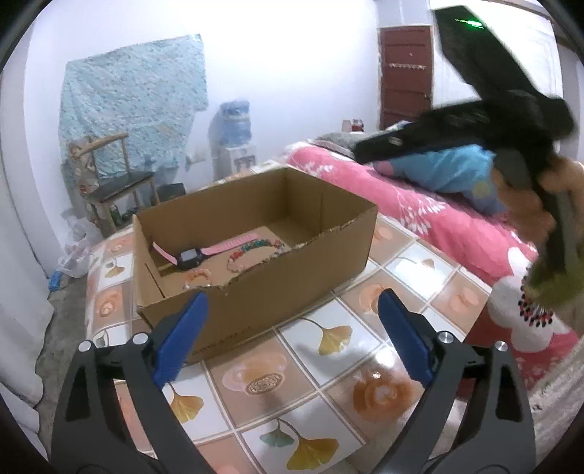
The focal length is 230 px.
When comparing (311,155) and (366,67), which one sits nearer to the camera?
(311,155)

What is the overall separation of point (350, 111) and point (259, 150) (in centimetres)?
132.4

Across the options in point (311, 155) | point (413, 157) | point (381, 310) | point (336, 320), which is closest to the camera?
point (381, 310)

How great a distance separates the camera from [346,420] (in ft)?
0.52

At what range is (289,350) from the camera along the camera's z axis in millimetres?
235

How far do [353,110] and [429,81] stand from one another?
111.0 centimetres

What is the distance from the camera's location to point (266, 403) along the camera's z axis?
0.18 meters

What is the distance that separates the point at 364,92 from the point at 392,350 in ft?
10.00

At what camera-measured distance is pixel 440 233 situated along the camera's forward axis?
39.9 cm

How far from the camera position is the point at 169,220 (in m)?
0.33

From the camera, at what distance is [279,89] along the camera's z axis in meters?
1.85

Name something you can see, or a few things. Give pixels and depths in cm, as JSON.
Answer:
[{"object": "open brown cardboard box", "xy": [256, 299], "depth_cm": 21.8}, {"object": "tiled desk", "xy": [329, 365], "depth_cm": 21.5}]

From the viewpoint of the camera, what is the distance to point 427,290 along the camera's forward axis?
0.951ft

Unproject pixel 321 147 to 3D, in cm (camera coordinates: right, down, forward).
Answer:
(11.2, -33.9, 84.5)

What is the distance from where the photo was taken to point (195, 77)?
139.9 centimetres

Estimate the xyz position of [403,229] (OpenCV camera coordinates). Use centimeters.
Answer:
(21.7, -0.6, 40.7)

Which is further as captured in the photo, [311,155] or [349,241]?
[311,155]

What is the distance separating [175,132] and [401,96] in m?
2.71
